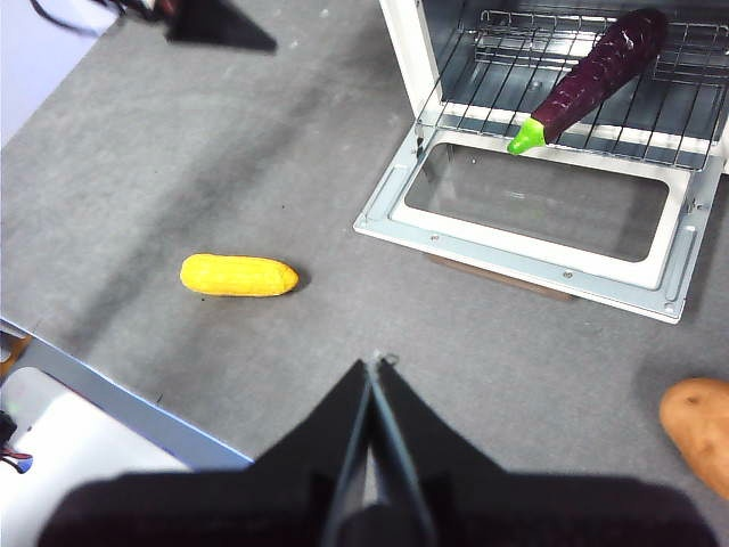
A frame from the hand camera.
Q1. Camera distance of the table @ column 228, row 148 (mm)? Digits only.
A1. 676

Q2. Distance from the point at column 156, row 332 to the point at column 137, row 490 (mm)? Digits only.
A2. 558

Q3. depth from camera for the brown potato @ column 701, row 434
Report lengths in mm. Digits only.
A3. 339

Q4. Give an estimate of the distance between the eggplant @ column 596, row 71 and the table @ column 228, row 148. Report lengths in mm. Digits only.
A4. 452

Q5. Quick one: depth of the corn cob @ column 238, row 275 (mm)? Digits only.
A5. 522

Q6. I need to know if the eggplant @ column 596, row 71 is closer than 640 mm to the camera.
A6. yes

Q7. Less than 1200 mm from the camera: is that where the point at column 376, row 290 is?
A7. yes

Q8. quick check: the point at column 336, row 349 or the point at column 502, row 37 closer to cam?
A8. point at column 336, row 349

